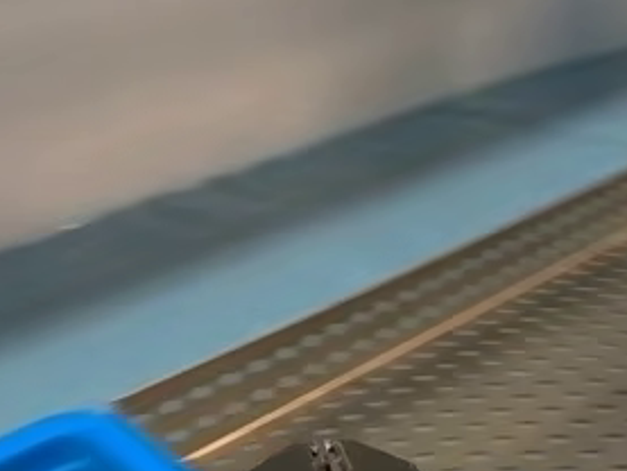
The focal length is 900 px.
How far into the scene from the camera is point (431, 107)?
0.843m

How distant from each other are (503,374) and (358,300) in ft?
0.261

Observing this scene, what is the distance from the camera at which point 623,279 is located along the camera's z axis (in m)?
0.500

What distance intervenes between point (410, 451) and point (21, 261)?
1.121ft

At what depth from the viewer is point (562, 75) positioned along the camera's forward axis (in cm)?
89.1

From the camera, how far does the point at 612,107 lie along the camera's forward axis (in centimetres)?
80.2

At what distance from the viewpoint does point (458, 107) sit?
0.836 meters

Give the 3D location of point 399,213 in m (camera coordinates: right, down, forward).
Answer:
(0.058, -0.013, 0.628)

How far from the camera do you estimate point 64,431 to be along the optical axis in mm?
296

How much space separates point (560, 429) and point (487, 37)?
589 mm

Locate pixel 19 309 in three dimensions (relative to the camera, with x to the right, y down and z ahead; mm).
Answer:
(-183, 46, 541)

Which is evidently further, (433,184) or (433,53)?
(433,53)

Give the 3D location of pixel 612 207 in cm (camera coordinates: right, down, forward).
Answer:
(17.8, -1.5, 55.8)

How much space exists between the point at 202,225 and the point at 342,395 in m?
0.248

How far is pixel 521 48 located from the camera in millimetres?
930

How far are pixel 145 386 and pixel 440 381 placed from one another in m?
0.138

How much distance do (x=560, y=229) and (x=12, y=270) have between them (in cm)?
35.2

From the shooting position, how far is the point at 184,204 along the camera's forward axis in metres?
0.673

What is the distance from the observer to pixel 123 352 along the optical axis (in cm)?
48.4
